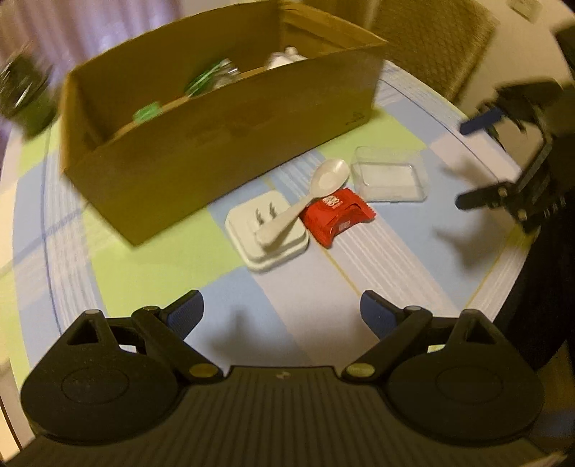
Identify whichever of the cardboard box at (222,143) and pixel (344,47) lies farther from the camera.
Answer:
Pixel (344,47).
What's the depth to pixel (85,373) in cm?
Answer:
5 cm.
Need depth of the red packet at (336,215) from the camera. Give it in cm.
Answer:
25 cm.
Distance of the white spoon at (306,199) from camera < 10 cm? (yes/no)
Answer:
No.
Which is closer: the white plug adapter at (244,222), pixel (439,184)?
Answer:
The white plug adapter at (244,222).
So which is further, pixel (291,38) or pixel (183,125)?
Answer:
Pixel (291,38).
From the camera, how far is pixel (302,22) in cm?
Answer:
31 cm.
